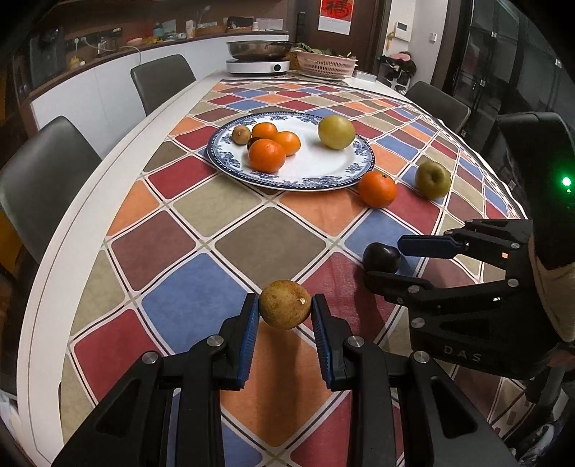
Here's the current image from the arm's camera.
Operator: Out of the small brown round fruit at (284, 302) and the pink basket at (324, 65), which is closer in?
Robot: the small brown round fruit
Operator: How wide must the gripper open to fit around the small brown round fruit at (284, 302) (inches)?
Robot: 1.0 inches
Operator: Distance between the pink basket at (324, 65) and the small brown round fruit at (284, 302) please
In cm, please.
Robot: 81.7 centimetres
